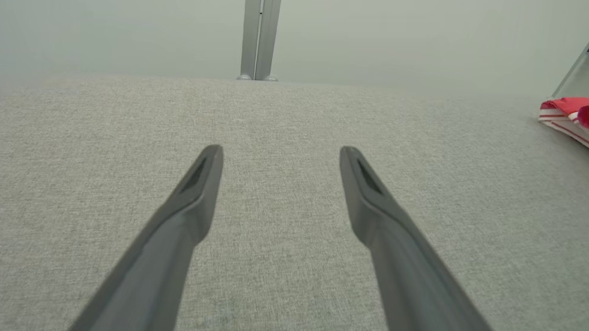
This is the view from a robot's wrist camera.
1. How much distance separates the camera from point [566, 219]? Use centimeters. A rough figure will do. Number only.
26
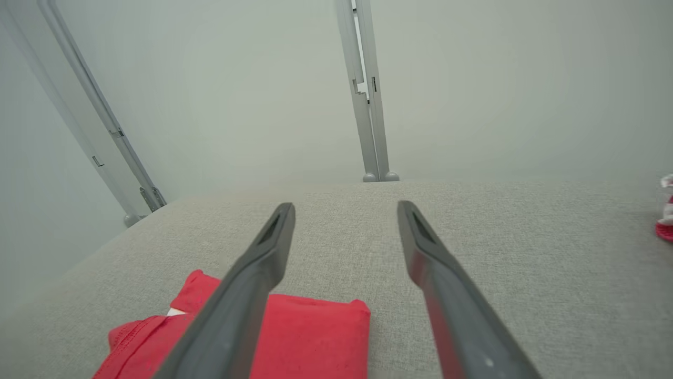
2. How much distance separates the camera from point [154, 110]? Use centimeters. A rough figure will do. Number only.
92
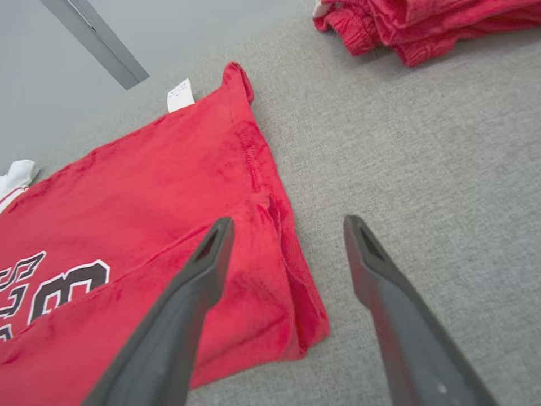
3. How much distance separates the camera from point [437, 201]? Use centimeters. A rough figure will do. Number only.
15
